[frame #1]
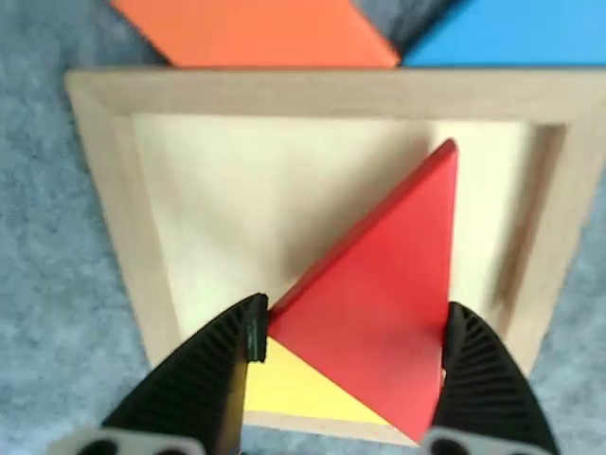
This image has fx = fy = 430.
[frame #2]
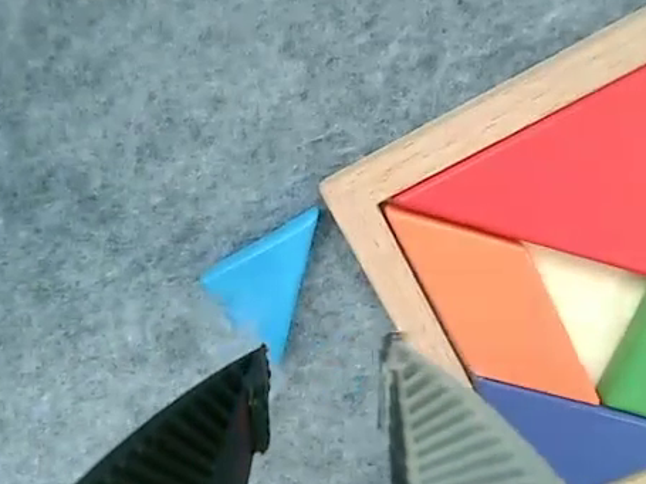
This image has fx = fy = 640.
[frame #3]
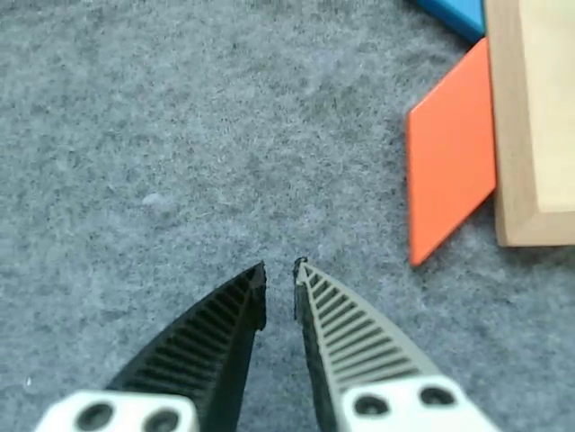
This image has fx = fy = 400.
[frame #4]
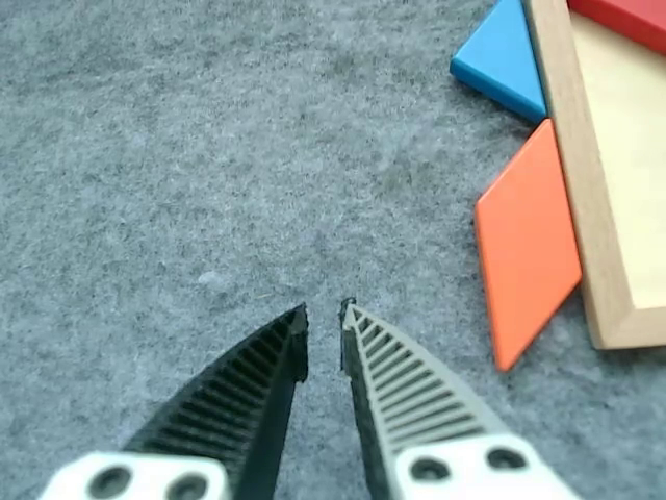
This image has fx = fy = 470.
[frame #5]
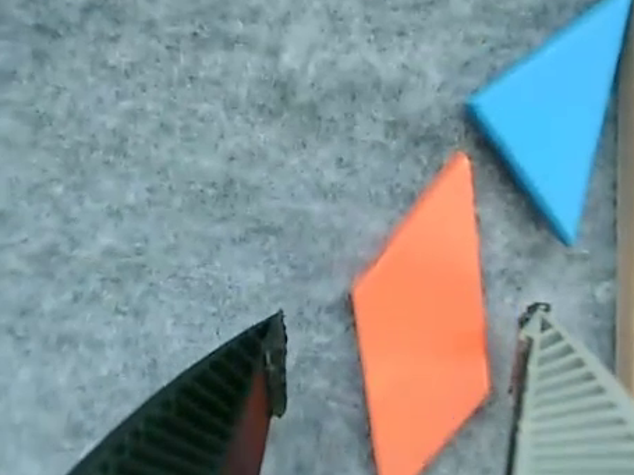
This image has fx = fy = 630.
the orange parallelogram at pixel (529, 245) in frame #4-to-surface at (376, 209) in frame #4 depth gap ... 21 mm
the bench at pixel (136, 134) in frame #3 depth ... 155 mm
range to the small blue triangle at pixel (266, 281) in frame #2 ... 161 mm
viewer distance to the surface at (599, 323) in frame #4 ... 126 mm
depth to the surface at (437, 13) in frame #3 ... 137 mm
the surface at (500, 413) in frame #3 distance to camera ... 124 mm
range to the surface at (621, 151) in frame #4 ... 140 mm
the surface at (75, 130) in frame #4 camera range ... 184 mm
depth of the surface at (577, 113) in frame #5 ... 115 mm
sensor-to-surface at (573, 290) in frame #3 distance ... 124 mm
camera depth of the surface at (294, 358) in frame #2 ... 174 mm
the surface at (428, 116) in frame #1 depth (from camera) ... 91 mm
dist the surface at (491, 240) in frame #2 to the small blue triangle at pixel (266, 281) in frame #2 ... 56 mm
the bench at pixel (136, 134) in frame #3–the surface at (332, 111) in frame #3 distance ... 75 mm
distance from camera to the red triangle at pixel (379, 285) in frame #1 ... 102 mm
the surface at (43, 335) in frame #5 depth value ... 138 mm
